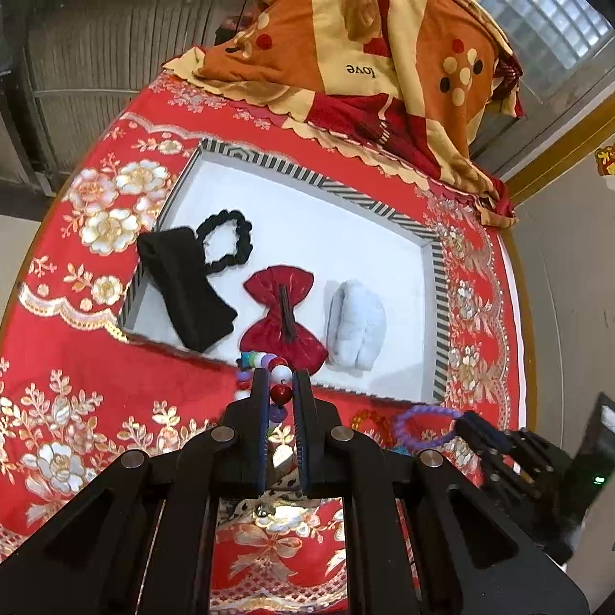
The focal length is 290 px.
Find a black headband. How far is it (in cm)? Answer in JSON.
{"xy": [183, 294], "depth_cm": 21.8}
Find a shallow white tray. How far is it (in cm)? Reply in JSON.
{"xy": [382, 237], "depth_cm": 35.8}
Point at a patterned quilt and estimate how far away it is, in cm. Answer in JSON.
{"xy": [377, 71], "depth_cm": 38.0}
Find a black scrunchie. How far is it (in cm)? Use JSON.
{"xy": [228, 241], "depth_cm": 28.8}
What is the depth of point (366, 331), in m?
0.26
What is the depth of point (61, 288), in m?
0.22
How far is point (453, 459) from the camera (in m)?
0.30
